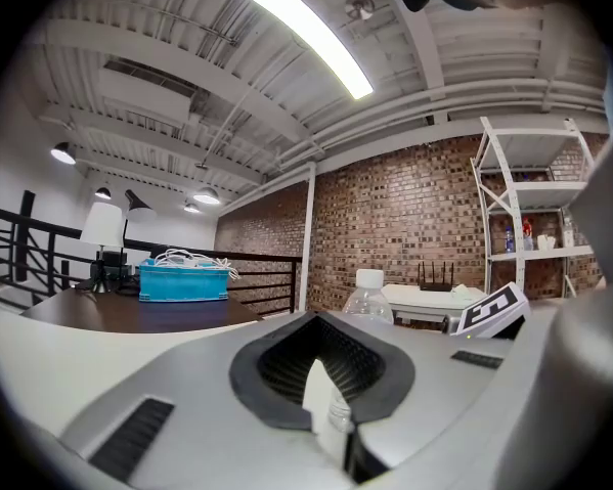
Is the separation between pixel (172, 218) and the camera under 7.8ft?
no
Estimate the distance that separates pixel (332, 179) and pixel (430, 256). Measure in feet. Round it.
5ft
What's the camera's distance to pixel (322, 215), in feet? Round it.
7ft
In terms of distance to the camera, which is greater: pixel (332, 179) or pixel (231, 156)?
pixel (231, 156)
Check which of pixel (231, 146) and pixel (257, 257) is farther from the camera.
pixel (231, 146)
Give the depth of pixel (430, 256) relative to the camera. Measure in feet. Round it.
4ft
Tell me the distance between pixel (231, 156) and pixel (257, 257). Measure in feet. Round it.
8ft
